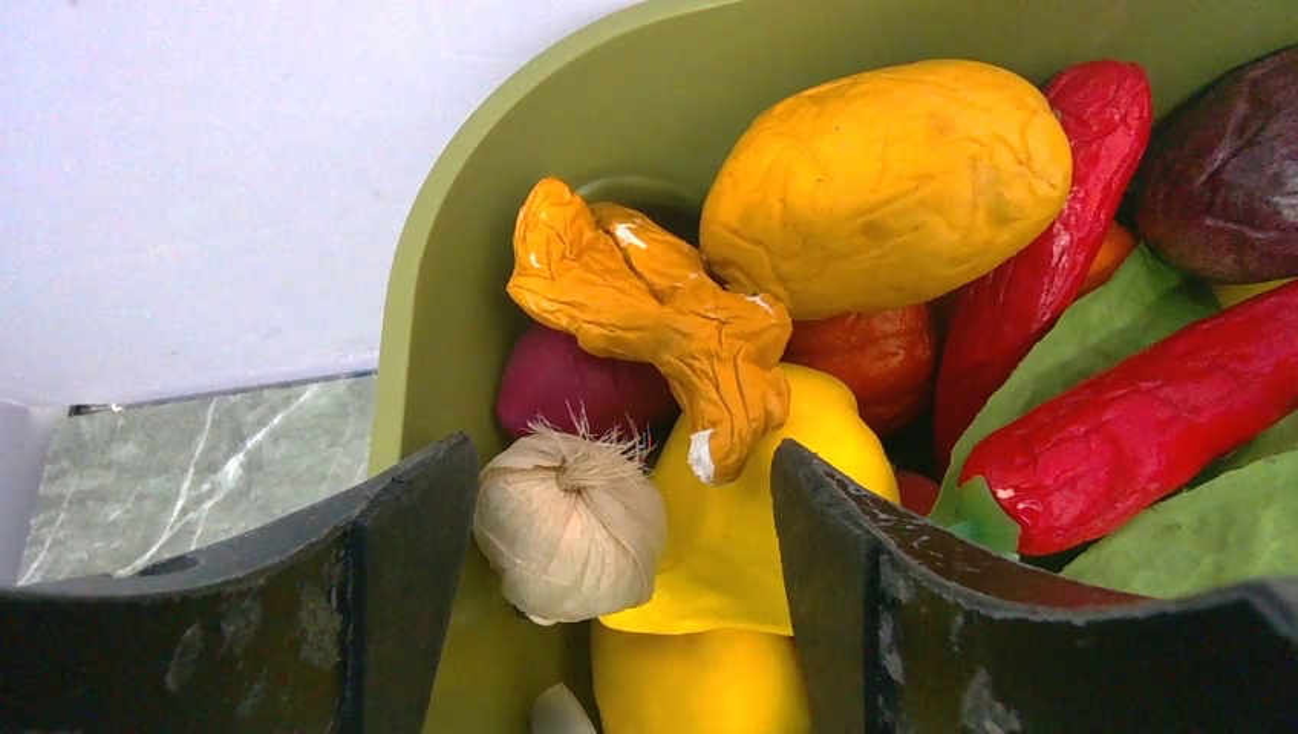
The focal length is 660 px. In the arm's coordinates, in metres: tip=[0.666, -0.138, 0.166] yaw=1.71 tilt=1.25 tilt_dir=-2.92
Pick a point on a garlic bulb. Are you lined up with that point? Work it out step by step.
Garlic bulb: at (570, 516)
Spot straight below the gripper: (621, 449)
Gap right in the picture: about -0.009 m
Gap up in the picture: about -0.016 m
Picture right, in the arm's axes = (cos(yaw), sin(yaw)) = (cos(1.71), sin(1.71)) = (-0.139, 0.990)
Picture up, in the arm's axes = (-sin(yaw), cos(yaw)) = (-0.990, -0.139)
Move = gap right * picture right + gap up * picture up = -0.009 * (-0.139, 0.990) + (-0.016) * (-0.990, -0.139) = (0.017, -0.007) m
Target = tip + move = (0.666, -0.138) + (0.017, -0.007) = (0.683, -0.145) m
Distance to move = sqrt(0.017^2 + (-0.007)^2) = 0.018 m
Lined up (within 0.02 m)? 0.018 < 0.02, so yes
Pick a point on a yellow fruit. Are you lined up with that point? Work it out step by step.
Yellow fruit: at (894, 179)
Spot straight below the gripper: (621, 449)
Gap right in the picture: about 0.064 m
Gap up in the picture: about 0.056 m
Picture right, in the arm's axes = (cos(yaw), sin(yaw)) = (cos(1.71), sin(1.71)) = (-0.139, 0.990)
Picture up, in the arm's axes = (-sin(yaw), cos(yaw)) = (-0.990, -0.139)
Move = gap right * picture right + gap up * picture up = 0.064 * (-0.139, 0.990) + 0.056 * (-0.990, -0.139) = (-0.064, 0.056) m
Target = tip + move = (0.666, -0.138) + (-0.064, 0.056) = (0.602, -0.082) m
Distance to move = sqrt((-0.064)^2 + 0.056^2) = 0.085 m
Lined up (within 0.02 m)? 0.085 >= 0.02, so no
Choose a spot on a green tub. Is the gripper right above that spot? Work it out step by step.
Green tub: at (619, 115)
Spot straight below the gripper: (621, 449)
Gap right in the picture: about 0.000 m
Gap up in the picture: about 0.086 m
Picture right, in the arm's axes = (cos(yaw), sin(yaw)) = (cos(1.71), sin(1.71)) = (-0.139, 0.990)
Picture up, in the arm's axes = (-sin(yaw), cos(yaw)) = (-0.990, -0.139)
Move = gap right * picture right + gap up * picture up = 0.000 * (-0.139, 0.990) + 0.086 * (-0.990, -0.139) = (-0.085, -0.012) m
Target = tip + move = (0.666, -0.138) + (-0.085, -0.012) = (0.581, -0.150) m
Distance to move = sqrt((-0.085)^2 + (-0.012)^2) = 0.086 m
Lined up (within 0.02 m)? 0.086 >= 0.02, so no
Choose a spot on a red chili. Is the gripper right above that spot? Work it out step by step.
Red chili: at (1119, 439)
Spot straight below the gripper: (621, 449)
Gap right in the picture: about 0.106 m
Gap up in the picture: about -0.001 m
Picture right, in the arm's axes = (cos(yaw), sin(yaw)) = (cos(1.71), sin(1.71)) = (-0.139, 0.990)
Picture up, in the arm's axes = (-sin(yaw), cos(yaw)) = (-0.990, -0.139)
Move = gap right * picture right + gap up * picture up = 0.106 * (-0.139, 0.990) + (-0.001) * (-0.990, -0.139) = (-0.014, 0.105) m
Target = tip + move = (0.666, -0.138) + (-0.014, 0.105) = (0.652, -0.033) m
Distance to move = sqrt((-0.014)^2 + 0.105^2) = 0.106 m
Lined up (within 0.02 m)? 0.106 >= 0.02, so no
